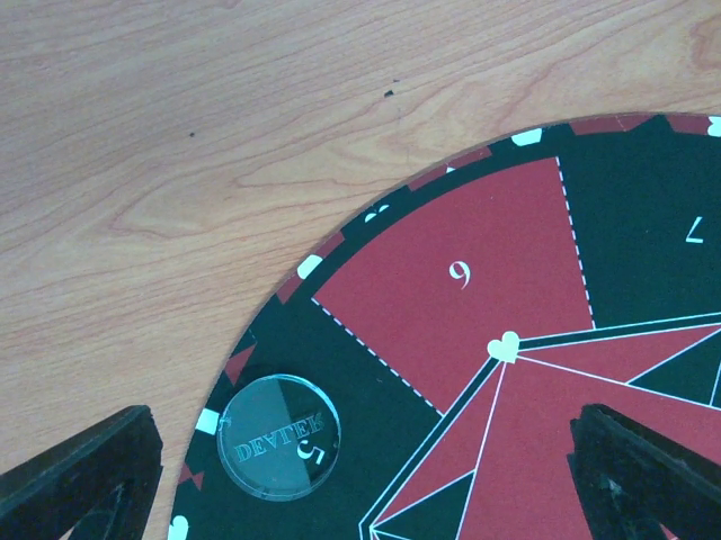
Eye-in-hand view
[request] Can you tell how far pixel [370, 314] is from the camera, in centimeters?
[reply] Pixel [370, 314] sits about 22.1 centimeters away.
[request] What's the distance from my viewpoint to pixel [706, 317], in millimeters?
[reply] Its depth is about 215 millimeters.
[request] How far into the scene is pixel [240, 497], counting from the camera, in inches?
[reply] Roughly 8.7 inches.
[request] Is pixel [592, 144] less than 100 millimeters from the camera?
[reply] no
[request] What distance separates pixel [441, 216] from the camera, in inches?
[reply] I'd say 8.7 inches.
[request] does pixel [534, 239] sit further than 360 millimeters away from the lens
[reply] no
